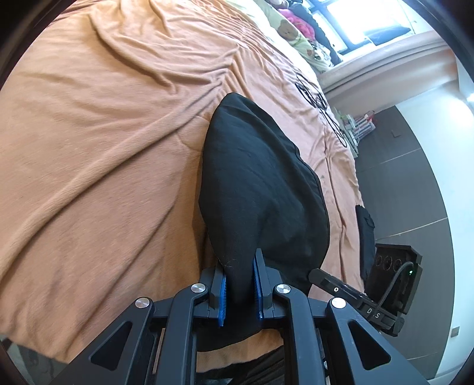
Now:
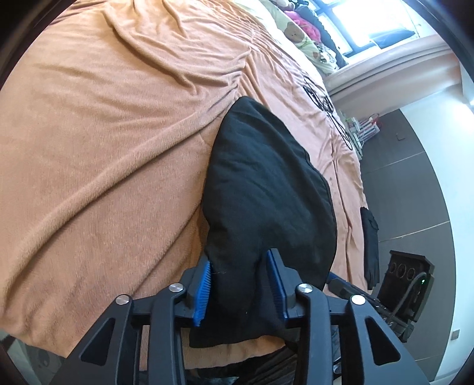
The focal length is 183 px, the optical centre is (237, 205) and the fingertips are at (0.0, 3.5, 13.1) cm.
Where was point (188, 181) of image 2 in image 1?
[161, 182]
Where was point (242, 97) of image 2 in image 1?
[230, 93]
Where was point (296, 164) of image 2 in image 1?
[287, 158]
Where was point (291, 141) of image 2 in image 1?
[281, 136]
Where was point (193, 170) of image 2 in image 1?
[168, 171]
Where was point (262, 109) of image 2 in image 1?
[251, 104]
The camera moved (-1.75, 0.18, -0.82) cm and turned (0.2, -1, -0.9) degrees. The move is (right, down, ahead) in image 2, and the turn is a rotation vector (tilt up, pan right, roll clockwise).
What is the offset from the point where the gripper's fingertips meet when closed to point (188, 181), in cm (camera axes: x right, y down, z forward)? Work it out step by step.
In image 1: (161, 182)
Lens distortion: too large to triangulate
Estimated depth ≈ 14.2 cm
Right of the camera ≈ -3.9 cm
Down from the camera ≈ -2.0 cm
From the fingertips = (right, down, depth) − fingertips = (-3.9, -2.0, 14.2) − (0.0, 3.5, 13.1) = (-3.9, -5.5, 1.1) cm
Is that point where the fingertips would close? no
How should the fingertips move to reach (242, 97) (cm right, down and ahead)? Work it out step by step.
In image 1: (230, 93)
Lens distortion: too large to triangulate
Estimated depth ≈ 21.0 cm
Right of the camera ≈ 0.7 cm
Down from the camera ≈ -14.2 cm
From the fingertips = (right, down, depth) − fingertips = (0.7, -14.2, 21.0) − (0.0, 3.5, 13.1) = (0.7, -17.7, 7.9) cm
Is that point where the fingertips would close? no
